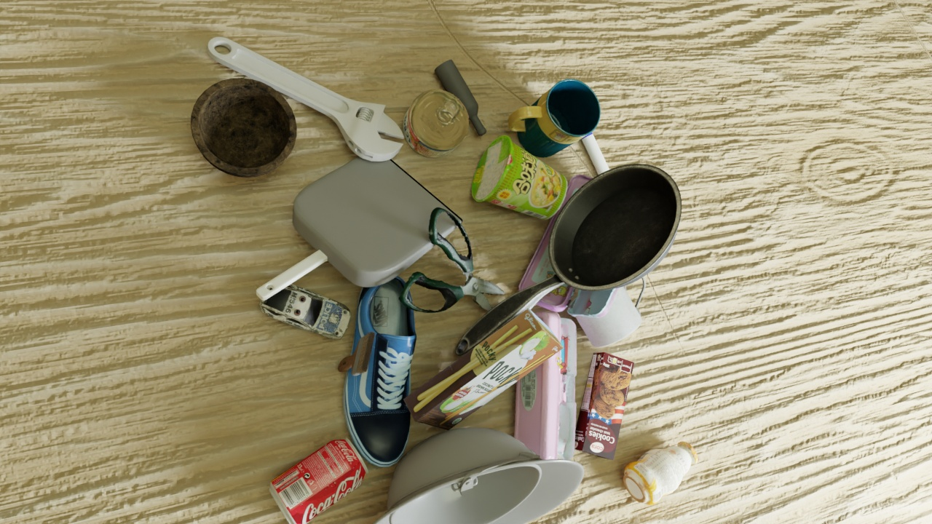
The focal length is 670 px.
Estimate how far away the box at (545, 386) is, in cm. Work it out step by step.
Edges: (548, 311), (544, 458)
Real size ≈ 20.2 cm
Size in the image = sqrt((548 - 544)^2 + (458 - 311)^2) = 147 px
Distance = focal length * real size / size in the image = 670 * 20.2 / 147 = 92.1 cm
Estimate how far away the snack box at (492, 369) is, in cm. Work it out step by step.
Edges: (416, 421), (548, 326)
Real size ≈ 20.0 cm
Size in the image = sqrt((548 - 416)^2 + (421 - 326)^2) = 163 px
Distance = focal length * real size / size in the image = 670 * 20.0 / 163 = 82.2 cm
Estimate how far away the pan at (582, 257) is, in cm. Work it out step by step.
Edges: (457, 355), (668, 174)
Real size ≈ 36.3 cm
Size in the image = sqrt((668 - 457)^2 + (355 - 174)^2) = 278 px
Distance = focal length * real size / size in the image = 670 * 36.3 / 278 = 87.5 cm
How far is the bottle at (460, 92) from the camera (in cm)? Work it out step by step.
Edges: (441, 63), (483, 135)
Real size ≈ 11.8 cm
Size in the image = sqrt((483 - 441)^2 + (135 - 63)^2) = 83 px
Distance = focal length * real size / size in the image = 670 * 11.8 / 83 = 95.3 cm
